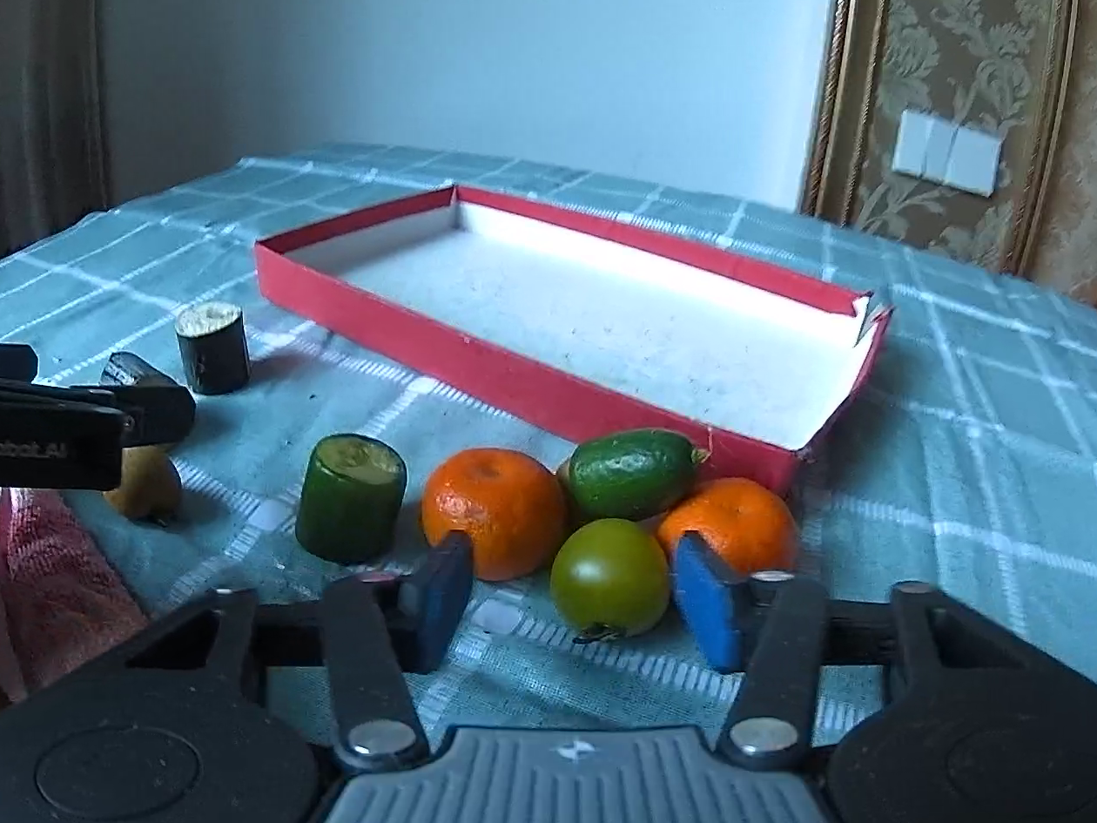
If a robot mixed up left and right and fetched what it thought was the right one of the cut green stub at pixel x=351, y=498 and the green oval fruit at pixel x=635, y=474 in this image, which would it bring, the green oval fruit at pixel x=635, y=474 or the cut green stub at pixel x=351, y=498?
The cut green stub.
When the cut green stub at pixel x=351, y=498 is pulled away from the green oval fruit at pixel x=635, y=474, which side of the cut green stub at pixel x=351, y=498 goes last, left or right?
Right.
